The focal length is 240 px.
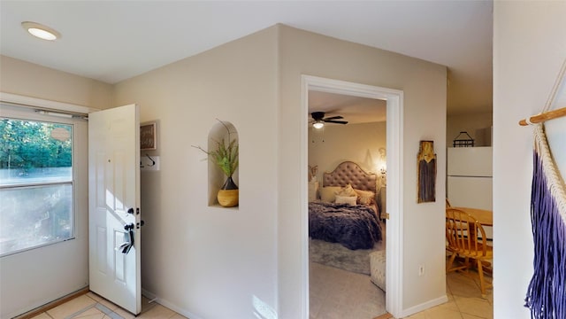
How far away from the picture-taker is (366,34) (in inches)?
70.3

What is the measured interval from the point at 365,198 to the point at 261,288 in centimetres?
394

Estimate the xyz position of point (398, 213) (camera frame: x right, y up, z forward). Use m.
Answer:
(1.04, -0.49, 2.18)

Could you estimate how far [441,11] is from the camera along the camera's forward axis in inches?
58.8

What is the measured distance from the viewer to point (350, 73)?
6.31ft

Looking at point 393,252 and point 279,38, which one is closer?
point 279,38

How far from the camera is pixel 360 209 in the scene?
4434 millimetres

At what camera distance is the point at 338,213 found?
432 centimetres

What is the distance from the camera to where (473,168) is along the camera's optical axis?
4.14m

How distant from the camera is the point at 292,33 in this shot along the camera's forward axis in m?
1.69

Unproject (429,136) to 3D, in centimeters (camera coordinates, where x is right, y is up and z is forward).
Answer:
(142, 23, 234)

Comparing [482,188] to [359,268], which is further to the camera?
[482,188]

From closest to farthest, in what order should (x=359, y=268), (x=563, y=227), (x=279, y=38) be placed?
(x=563, y=227), (x=279, y=38), (x=359, y=268)

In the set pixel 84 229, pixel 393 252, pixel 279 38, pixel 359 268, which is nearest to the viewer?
pixel 279 38

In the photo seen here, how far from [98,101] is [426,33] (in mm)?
3354

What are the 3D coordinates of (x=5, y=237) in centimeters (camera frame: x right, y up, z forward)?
(-248, -70, 216)

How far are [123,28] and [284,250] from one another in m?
1.91

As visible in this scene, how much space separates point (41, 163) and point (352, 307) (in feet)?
11.1

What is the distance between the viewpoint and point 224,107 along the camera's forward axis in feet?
6.41

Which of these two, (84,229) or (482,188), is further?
(482,188)

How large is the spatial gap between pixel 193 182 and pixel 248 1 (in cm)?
148

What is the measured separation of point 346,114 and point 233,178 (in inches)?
126

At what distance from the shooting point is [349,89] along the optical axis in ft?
6.29
